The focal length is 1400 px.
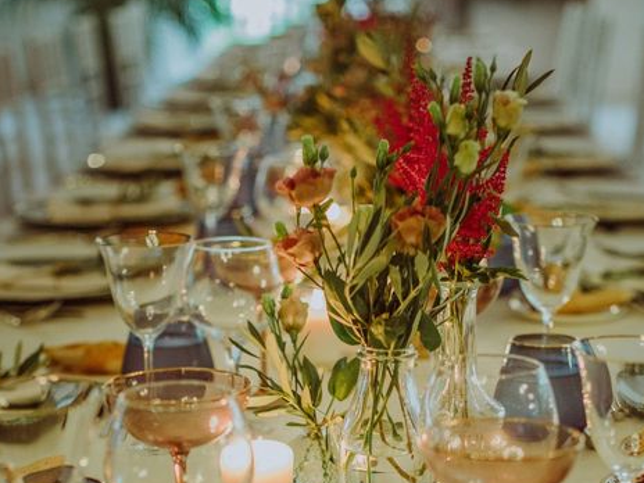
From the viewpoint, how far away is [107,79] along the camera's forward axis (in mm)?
9263

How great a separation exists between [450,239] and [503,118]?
11 centimetres

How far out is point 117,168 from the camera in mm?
3203

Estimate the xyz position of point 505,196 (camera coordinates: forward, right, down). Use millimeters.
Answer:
(2675, 352, -86)

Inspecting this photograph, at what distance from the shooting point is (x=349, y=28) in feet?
9.47

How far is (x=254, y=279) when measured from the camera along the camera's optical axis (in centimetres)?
143

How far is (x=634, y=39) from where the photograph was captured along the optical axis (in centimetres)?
1121

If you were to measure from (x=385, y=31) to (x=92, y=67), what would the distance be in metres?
2.65

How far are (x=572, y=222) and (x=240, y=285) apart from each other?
404mm

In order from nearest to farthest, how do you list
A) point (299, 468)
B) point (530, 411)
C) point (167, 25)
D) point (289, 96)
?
point (530, 411) → point (299, 468) → point (289, 96) → point (167, 25)

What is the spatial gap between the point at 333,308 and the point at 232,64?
438 cm

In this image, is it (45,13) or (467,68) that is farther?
(45,13)

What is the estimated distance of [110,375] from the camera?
1.63m

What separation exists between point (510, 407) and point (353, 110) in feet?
5.08

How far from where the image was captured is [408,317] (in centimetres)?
110

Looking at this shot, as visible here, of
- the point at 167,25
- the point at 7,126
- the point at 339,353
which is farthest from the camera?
the point at 167,25

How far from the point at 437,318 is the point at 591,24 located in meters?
5.15

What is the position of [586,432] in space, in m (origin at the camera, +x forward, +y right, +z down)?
(1.38, 0.26, 0.19)

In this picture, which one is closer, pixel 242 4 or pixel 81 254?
pixel 81 254

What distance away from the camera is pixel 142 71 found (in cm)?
611

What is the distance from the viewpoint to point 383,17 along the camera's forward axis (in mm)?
3440

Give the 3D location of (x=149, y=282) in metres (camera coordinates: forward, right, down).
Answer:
(1.40, -0.17, 0.04)

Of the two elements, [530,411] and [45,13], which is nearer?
[530,411]
